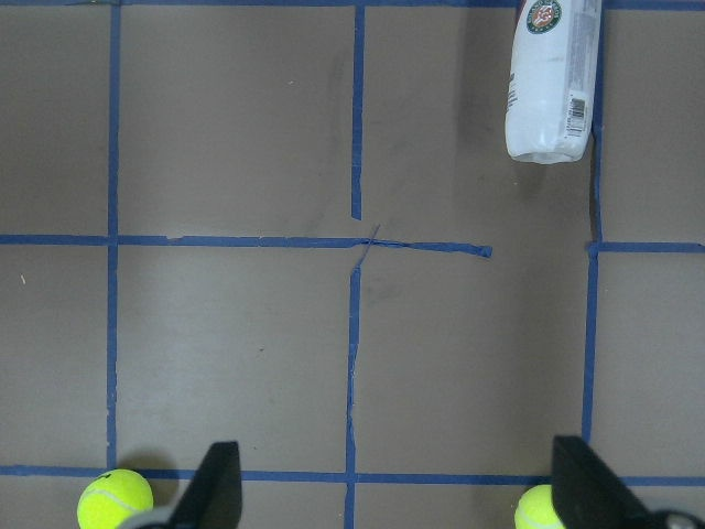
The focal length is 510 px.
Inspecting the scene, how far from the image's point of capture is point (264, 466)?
0.52 metres

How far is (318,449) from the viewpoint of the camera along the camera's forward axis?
518 mm

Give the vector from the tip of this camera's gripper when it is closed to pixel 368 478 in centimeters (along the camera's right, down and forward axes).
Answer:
(0.2, 15.8, 35.8)

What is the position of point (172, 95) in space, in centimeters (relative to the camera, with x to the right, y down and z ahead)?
(-18.0, -16.9, 50.6)

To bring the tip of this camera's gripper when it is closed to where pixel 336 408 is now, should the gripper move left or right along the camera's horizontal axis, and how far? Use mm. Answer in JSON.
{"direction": "left", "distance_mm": 30}

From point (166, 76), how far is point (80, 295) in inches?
9.27

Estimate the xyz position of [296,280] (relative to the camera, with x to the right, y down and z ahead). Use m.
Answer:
(-0.057, 0.014, 0.512)

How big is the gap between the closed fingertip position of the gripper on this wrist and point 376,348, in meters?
0.35

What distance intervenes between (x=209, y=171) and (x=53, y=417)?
29.6cm

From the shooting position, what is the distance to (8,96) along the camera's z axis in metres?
0.51

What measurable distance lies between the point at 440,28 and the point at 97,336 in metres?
0.46

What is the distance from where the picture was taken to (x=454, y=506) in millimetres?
518

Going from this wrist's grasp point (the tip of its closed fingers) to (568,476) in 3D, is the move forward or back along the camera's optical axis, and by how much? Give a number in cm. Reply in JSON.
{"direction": "back", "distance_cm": 2.6}

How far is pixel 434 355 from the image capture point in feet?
1.68

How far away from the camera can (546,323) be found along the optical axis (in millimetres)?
511

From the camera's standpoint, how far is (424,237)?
1.673ft

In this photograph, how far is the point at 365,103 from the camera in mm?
505

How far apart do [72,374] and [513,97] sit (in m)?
0.50

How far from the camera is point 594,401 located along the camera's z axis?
51.4 centimetres

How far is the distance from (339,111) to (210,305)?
0.761ft

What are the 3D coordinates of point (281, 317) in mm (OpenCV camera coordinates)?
(-73, 52, 513)

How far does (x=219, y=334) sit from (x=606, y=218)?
403 mm
